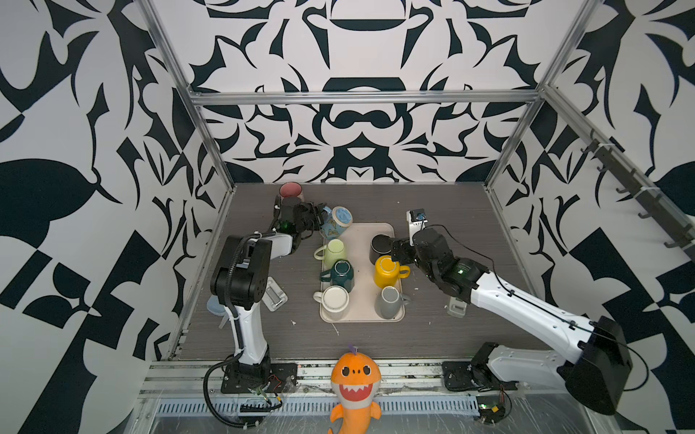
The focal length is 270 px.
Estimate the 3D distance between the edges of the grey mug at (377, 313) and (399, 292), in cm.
10.7
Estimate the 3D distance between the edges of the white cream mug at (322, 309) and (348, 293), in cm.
9.0
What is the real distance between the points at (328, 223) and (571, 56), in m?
0.915
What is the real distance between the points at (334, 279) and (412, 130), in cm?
65.1
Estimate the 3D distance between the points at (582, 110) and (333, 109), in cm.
76.6
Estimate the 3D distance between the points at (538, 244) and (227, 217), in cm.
122.9
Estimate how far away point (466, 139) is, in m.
1.110
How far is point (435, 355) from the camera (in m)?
0.795
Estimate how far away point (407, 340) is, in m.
0.817
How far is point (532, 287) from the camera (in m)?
0.978
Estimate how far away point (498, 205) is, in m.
1.221
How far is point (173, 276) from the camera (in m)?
0.901
